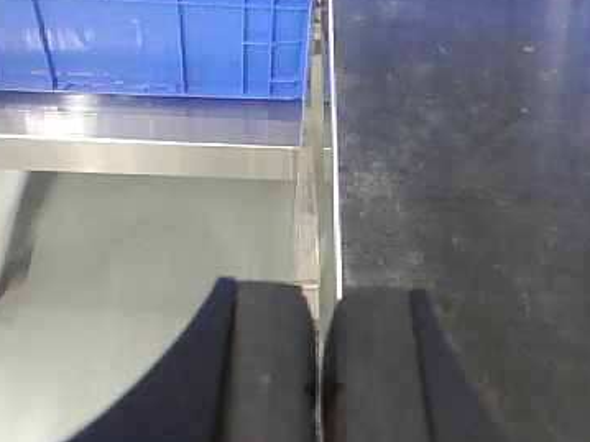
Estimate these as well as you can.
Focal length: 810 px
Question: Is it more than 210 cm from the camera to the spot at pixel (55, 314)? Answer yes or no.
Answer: no

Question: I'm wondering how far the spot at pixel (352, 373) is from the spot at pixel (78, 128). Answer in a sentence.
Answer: The vector from the spot at pixel (78, 128) to the spot at pixel (352, 373) has a length of 79.7 cm.

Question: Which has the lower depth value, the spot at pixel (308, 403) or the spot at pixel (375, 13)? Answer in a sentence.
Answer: Weighing the spot at pixel (308, 403) against the spot at pixel (375, 13) for camera distance, the nearer is the spot at pixel (308, 403).

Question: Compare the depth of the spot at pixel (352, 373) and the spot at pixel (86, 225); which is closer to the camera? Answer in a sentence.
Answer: Depth-wise, of the spot at pixel (352, 373) and the spot at pixel (86, 225), the nearer is the spot at pixel (352, 373).

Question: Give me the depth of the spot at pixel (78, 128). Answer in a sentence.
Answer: Measured from the camera, the spot at pixel (78, 128) is 84.9 cm away.

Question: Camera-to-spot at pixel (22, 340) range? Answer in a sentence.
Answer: From the lens, the spot at pixel (22, 340) is about 116.3 cm away.

